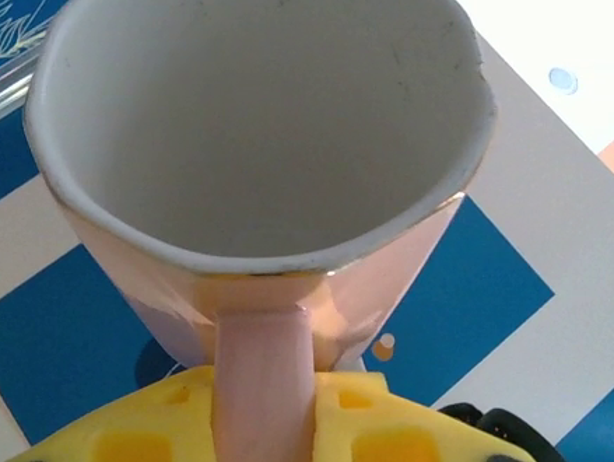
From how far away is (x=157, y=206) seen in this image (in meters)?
0.13

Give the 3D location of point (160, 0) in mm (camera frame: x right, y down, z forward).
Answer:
(-29, -46, 104)

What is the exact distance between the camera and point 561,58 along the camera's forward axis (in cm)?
195.9

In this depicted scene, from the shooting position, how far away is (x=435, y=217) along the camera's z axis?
0.268 ft

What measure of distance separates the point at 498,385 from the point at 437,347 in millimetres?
84

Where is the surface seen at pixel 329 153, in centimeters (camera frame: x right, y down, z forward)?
(0.5, -1.9, 13.6)

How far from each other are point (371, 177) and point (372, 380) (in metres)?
0.05

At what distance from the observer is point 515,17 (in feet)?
6.76

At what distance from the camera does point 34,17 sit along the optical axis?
2.129 ft

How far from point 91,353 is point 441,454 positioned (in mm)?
653

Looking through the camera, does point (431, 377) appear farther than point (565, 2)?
No

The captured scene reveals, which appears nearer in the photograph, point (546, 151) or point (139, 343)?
point (139, 343)

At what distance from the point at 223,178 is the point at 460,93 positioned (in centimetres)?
6.9

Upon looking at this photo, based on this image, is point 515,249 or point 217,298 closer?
point 217,298

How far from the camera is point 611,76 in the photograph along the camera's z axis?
71.74 inches

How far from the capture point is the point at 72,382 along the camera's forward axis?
0.64 meters

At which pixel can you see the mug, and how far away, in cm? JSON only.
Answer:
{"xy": [259, 126], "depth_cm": 13.6}

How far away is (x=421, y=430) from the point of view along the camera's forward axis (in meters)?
0.07
